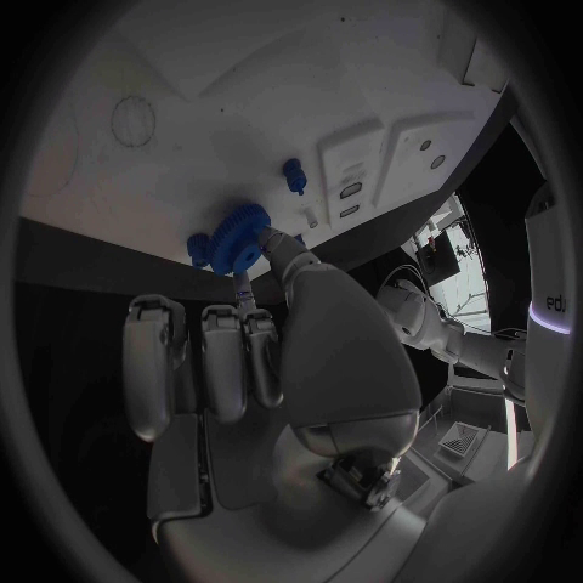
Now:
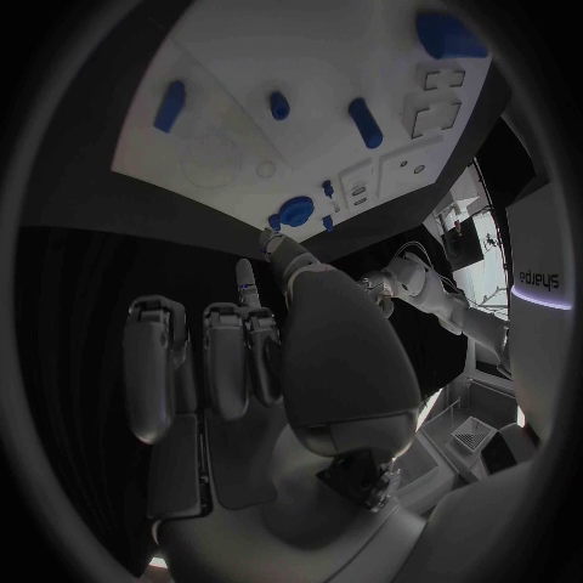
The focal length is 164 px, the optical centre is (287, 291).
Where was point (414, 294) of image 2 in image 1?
[414, 333]
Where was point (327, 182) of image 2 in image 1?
[293, 163]
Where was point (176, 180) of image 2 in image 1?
out of view
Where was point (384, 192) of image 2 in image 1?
[384, 197]
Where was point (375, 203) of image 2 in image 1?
[369, 216]
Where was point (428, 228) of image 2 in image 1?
[403, 249]
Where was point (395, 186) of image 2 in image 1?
[400, 188]
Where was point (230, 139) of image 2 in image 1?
out of view
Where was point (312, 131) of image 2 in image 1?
out of view
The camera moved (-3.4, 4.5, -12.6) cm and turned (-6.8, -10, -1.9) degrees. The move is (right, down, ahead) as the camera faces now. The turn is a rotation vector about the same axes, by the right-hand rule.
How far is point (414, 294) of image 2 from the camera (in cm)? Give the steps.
Same point in image 1: (414, 333)
Lens distortion: too large to triangulate
Depth: about 35.8 cm
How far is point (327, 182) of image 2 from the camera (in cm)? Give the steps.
Same point in image 1: (293, 163)
Lens distortion: too large to triangulate
Depth: about 21.6 cm
